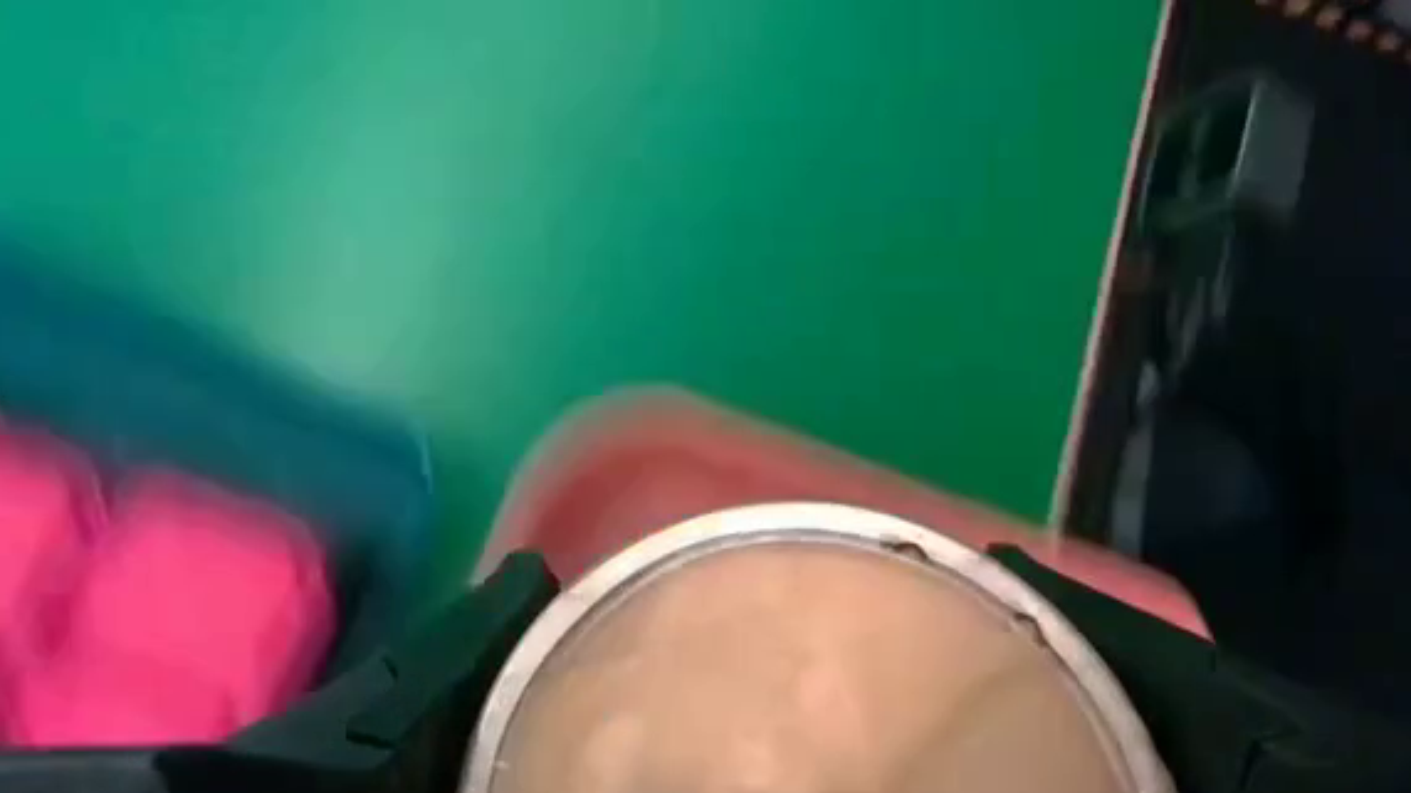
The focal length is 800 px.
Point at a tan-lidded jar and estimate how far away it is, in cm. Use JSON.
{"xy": [799, 707], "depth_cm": 7.0}
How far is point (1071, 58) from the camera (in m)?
0.319
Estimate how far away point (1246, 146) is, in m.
0.282
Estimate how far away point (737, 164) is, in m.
0.292
